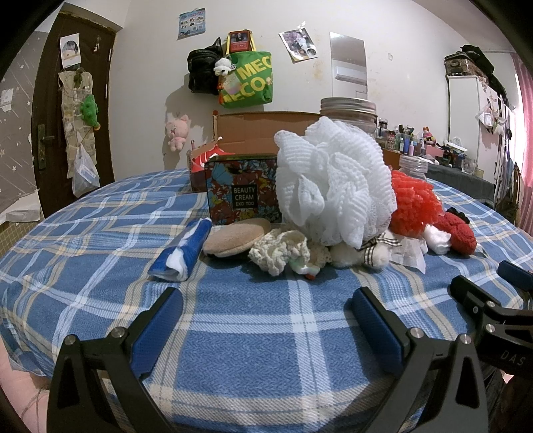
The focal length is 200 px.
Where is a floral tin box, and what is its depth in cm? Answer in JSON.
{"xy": [242, 190], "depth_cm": 17.8}
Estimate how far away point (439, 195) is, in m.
0.33
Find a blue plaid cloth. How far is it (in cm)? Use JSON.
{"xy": [253, 333], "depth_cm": 9.1}
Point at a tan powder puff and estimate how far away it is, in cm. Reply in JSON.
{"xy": [233, 238], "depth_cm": 13.9}
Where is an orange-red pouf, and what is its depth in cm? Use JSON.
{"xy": [413, 207], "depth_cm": 13.7}
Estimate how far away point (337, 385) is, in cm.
6.3
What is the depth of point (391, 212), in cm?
12.1
